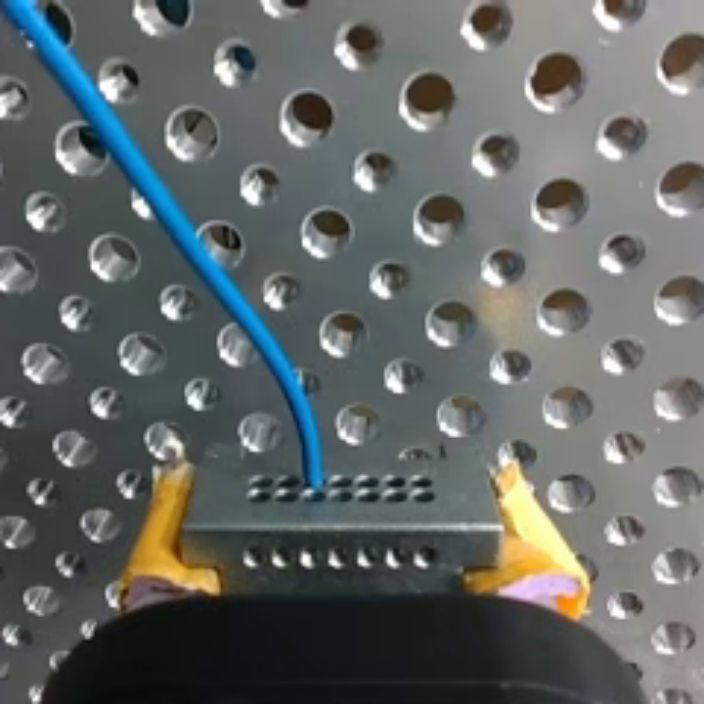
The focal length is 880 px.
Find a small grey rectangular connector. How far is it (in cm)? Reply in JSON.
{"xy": [385, 535], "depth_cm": 11.2}
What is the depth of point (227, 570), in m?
0.116
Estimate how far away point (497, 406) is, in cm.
17.0
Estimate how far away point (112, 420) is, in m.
0.180
